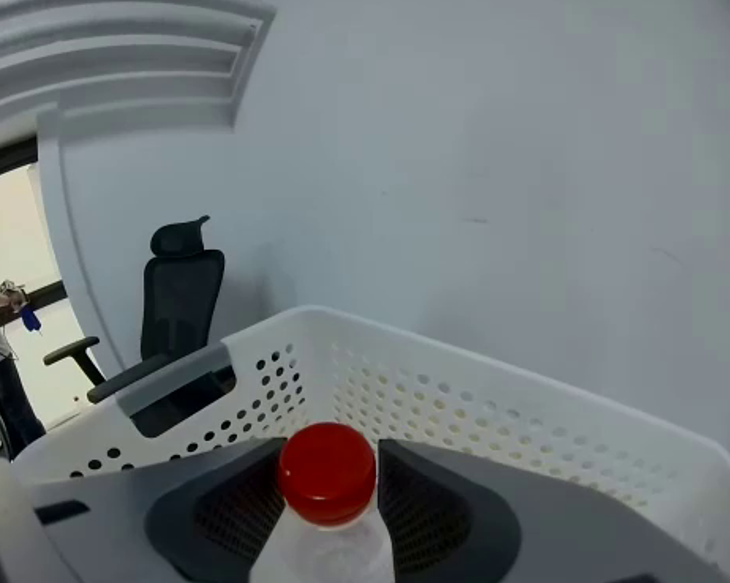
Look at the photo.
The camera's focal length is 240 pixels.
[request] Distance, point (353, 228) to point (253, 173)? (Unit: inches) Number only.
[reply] 28
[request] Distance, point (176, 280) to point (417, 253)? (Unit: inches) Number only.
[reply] 37
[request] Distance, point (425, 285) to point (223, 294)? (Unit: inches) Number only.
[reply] 49
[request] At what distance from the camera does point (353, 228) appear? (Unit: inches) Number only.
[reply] 31
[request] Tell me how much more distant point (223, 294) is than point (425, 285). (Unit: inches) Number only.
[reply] 26
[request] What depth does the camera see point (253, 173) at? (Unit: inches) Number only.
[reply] 43
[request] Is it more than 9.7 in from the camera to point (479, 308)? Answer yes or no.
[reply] Yes.
